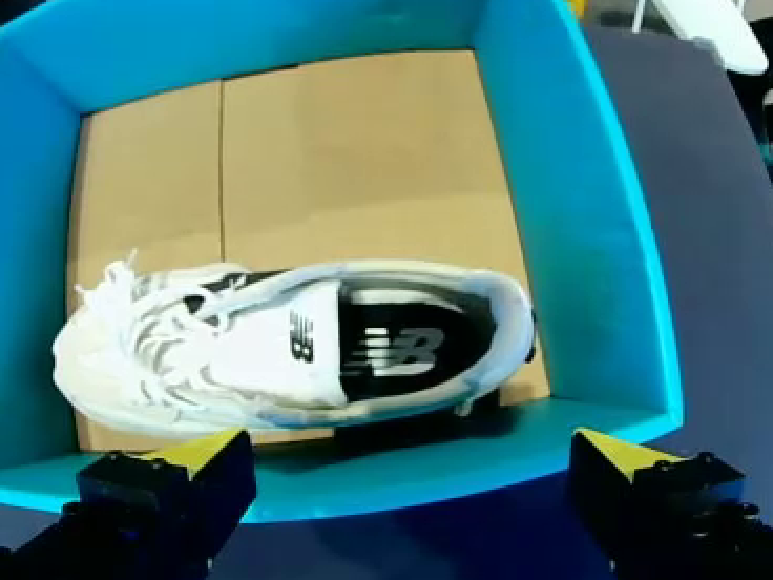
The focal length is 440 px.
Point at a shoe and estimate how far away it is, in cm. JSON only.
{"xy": [332, 345], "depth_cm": 17.6}
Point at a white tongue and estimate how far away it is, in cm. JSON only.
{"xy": [278, 351], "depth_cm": 18.1}
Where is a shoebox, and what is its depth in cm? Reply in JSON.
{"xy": [356, 148], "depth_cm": 31.2}
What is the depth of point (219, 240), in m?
0.291
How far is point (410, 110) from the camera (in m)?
0.322
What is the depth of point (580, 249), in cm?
22.5
